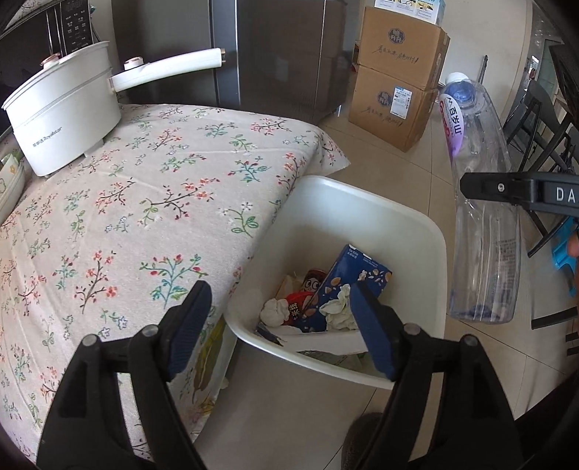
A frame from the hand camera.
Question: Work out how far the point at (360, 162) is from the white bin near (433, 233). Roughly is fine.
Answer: It's about 58 cm.

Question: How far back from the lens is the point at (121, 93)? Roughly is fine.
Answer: About 57 cm.

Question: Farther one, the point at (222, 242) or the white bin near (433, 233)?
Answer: The white bin near (433, 233) is further.

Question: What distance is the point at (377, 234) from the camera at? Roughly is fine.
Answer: Somewhere near 32 cm.

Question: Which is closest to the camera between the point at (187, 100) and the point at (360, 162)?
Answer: The point at (187, 100) is nearer.

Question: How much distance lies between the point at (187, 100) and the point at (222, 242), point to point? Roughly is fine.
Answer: 52 cm

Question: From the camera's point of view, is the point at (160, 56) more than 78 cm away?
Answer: no

